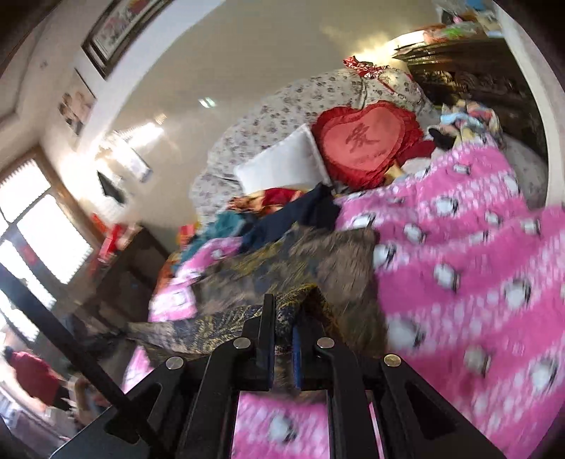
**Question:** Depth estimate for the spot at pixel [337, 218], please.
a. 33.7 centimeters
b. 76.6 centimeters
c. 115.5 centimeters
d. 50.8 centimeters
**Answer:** d

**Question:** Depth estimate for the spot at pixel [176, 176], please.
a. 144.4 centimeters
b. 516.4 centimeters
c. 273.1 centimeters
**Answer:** a

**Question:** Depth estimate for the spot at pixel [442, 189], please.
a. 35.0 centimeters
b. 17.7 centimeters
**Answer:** a

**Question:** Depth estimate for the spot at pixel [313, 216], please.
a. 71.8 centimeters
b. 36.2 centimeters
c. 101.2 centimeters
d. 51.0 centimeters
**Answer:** d

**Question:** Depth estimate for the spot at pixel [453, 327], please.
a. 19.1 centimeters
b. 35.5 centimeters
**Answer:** a

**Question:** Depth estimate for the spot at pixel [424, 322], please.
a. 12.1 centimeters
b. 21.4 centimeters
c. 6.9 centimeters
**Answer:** b

